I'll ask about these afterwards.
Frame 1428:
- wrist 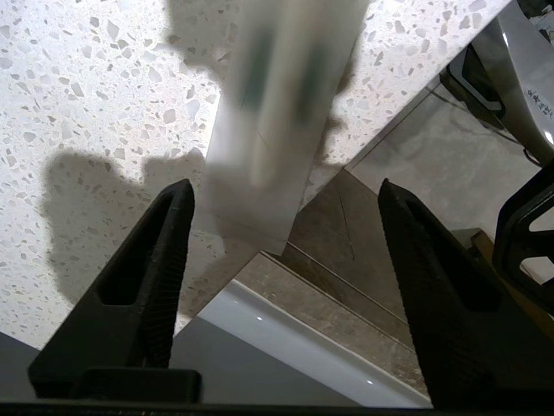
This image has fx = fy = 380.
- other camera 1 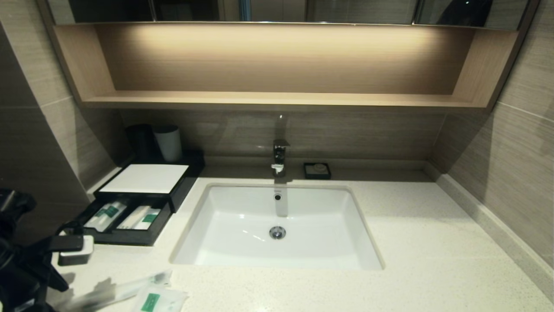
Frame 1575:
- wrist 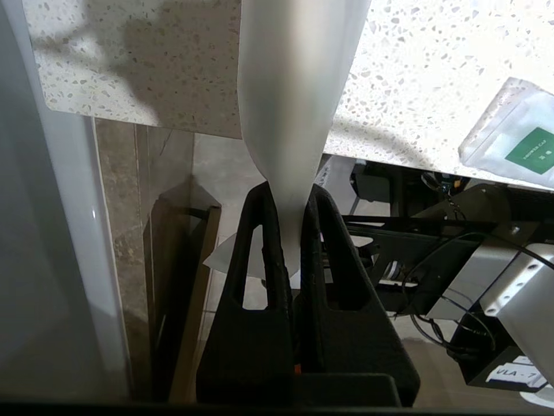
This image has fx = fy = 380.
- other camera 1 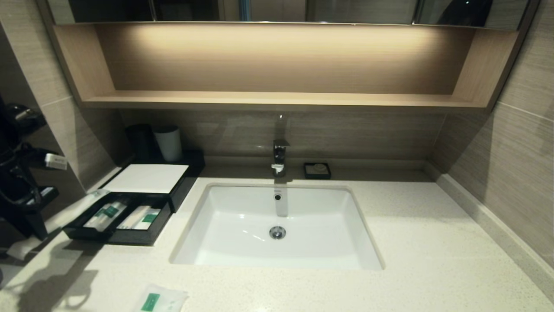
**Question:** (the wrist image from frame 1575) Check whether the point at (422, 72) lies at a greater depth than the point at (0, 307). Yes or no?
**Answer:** No.

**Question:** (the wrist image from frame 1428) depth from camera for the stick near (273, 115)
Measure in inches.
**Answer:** Approximately 5.5 in.

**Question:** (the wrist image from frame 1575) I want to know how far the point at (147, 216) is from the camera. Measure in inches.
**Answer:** Approximately 27.5 in.

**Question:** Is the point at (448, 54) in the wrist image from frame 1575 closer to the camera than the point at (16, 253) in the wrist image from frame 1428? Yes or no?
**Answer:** No.

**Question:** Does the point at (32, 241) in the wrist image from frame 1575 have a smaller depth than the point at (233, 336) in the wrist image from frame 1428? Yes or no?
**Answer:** No.

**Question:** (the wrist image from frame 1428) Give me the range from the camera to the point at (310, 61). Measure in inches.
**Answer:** Approximately 5.1 in.

